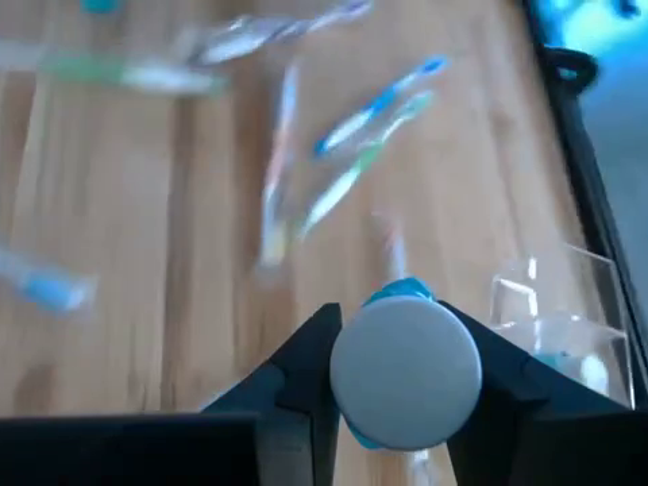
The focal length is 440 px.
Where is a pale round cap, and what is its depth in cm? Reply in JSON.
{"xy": [407, 370], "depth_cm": 6.8}
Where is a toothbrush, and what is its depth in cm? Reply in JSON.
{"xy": [427, 69], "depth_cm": 45.1}
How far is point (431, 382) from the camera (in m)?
0.067
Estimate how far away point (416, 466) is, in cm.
30.2
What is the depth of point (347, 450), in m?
0.293
